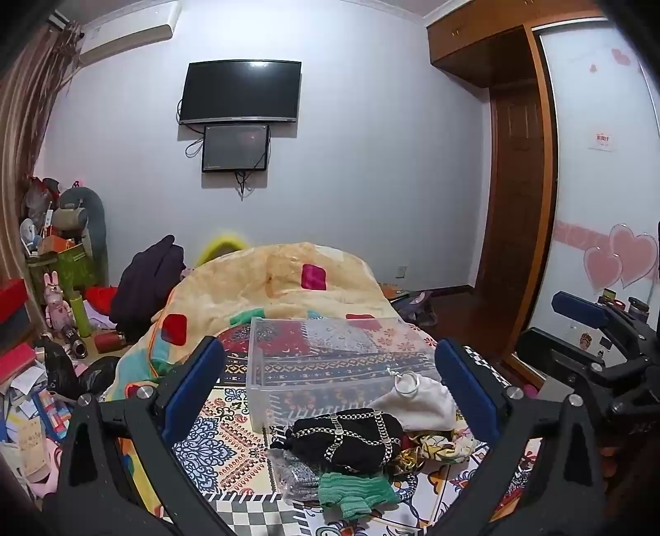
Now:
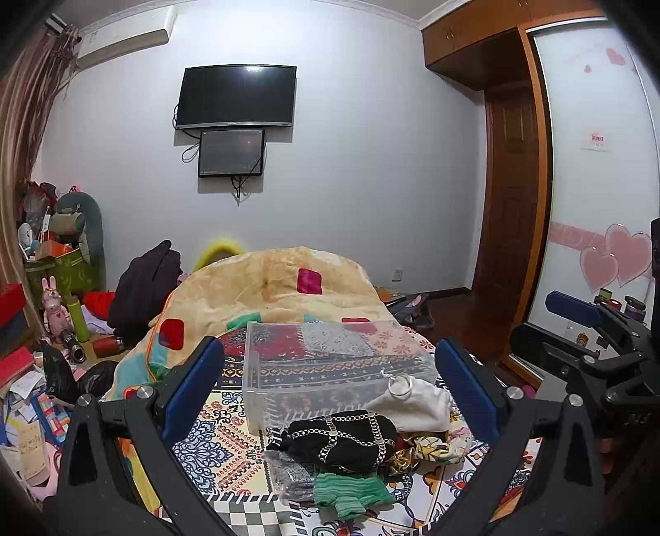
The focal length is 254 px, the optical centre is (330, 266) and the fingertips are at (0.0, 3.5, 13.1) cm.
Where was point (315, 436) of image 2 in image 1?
[320, 434]
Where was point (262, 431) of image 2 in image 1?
[266, 429]
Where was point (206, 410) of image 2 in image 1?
[208, 407]
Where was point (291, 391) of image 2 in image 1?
[295, 388]
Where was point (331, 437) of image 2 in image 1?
[337, 436]
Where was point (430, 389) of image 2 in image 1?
[436, 387]
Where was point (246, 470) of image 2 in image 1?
[249, 468]
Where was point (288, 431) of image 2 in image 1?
[293, 429]
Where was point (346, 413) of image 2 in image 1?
[352, 411]
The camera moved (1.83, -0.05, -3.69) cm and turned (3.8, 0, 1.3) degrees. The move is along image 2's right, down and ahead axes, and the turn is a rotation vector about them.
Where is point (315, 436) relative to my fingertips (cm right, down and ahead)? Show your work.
Match in image 1: (320, 434)
Lens distortion: too large to triangulate
Estimated depth: about 19.8 cm
Right of the camera: about -1.4 cm
Down from the camera: about 15.8 cm
From the fingertips = (right, down, depth) - fingertips = (-1.4, 15.8, 19.8) - (0.0, 3.5, 13.1) = (-1.4, 12.3, 6.7) cm
Is that point where the fingertips would close? no
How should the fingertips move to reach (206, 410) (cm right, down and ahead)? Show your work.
Match in image 1: (208, 407)
Lens distortion: too large to triangulate
Estimated depth: about 26.8 cm
Right of the camera: about -16.6 cm
Down from the camera: about 19.2 cm
From the fingertips = (right, down, depth) - fingertips = (-16.6, 19.2, 26.8) - (0.0, 3.5, 13.1) = (-16.6, 15.7, 13.7) cm
Is that point where the fingertips would close? no
